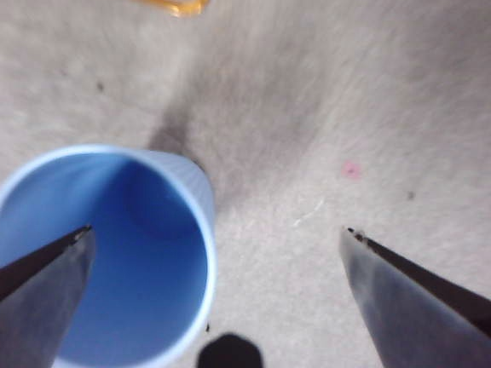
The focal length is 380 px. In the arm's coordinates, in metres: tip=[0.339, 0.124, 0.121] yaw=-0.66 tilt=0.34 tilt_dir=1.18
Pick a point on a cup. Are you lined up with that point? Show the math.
Cup: pixel (145, 201)
Where the gripper would land: (238, 198)
Gap right in the image: about -0.056 m
Gap up in the image: about -0.003 m
Image right, in the arm's axes = (cos(yaw), sin(yaw)) = (cos(-0.66), sin(-0.66)) = (0.790, -0.613)
Image up, in the arm's axes = (-sin(yaw), cos(yaw)) = (0.613, 0.790)
Move = gap right * image right + gap up * image up = -0.056 * (0.790, -0.613) + (-0.003) * (0.613, 0.790) = (-0.046, 0.032) m
New position = tip + move = (0.339, 0.124) + (-0.046, 0.032) = (0.293, 0.156) m
Distance to move = sqrt((-0.046)^2 + 0.032^2) = 0.056 m
Lined up (within 0.02 m)? 0.056 >= 0.02, so no
